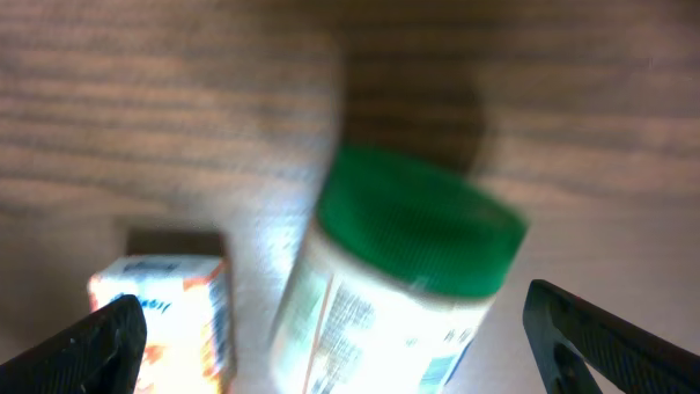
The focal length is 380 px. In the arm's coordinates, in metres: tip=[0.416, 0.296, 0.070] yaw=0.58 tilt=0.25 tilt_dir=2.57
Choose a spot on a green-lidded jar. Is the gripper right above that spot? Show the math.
Green-lidded jar: pixel (413, 239)
Spot straight below the gripper: (331, 291)
Error right in the image ≈ 0.023 m
Error up in the image ≈ 0.017 m
Image right, in the arm's axes = (cos(yaw), sin(yaw)) = (cos(0.58), sin(0.58)) = (0.836, 0.548)
Image up, in the arm's axes = (-sin(yaw), cos(yaw)) = (-0.548, 0.836)
Move = error right × image right + error up × image up = 0.023 × (0.836, 0.548) + 0.017 × (-0.548, 0.836) = (0.010, 0.027) m
New position = tip + move = (0.416, 0.296) + (0.010, 0.027) = (0.426, 0.323) m
Distance to move = √(0.010² + 0.027²) = 0.029 m
Lined up (within 0.02 m)? 0.029 ≥ 0.02, so no
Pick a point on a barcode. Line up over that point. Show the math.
Barcode: pixel (441, 364)
Spot straight below the gripper: (331, 291)
Error right in the image ≈ 0.034 m
Error up in the image ≈ -0.025 m
Image right, in the arm's axes = (cos(yaw), sin(yaw)) = (cos(0.58), sin(0.58)) = (0.836, 0.548)
Image up, in the arm's axes = (-sin(yaw), cos(yaw)) = (-0.548, 0.836)
Move = error right × image right + error up × image up = 0.034 × (0.836, 0.548) + (-0.025) × (-0.548, 0.836) = (0.042, -0.002) m
New position = tip + move = (0.416, 0.296) + (0.042, -0.002) = (0.458, 0.294) m
Distance to move = √(0.042² + (-0.002)²) = 0.042 m
Lined up before the move (within 0.02 m)? 0.042 ≥ 0.02, so no
